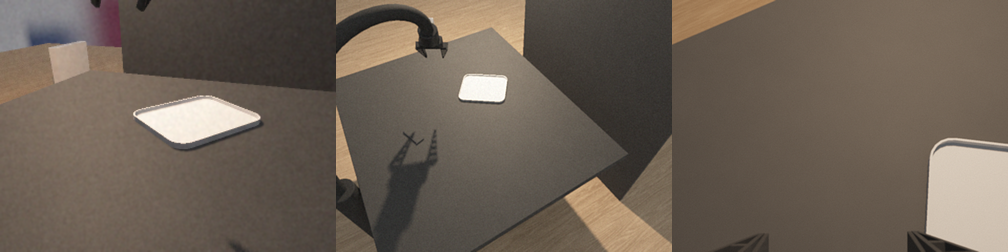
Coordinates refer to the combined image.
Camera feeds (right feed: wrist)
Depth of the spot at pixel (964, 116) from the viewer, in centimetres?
35.4 centimetres
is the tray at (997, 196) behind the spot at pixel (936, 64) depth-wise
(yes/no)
no
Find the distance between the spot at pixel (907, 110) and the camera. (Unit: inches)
14.3 inches
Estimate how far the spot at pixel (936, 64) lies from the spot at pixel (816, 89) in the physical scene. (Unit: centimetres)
15.7 centimetres
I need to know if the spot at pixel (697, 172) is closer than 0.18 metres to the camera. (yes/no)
no
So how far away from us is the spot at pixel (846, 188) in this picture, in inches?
13.0 inches
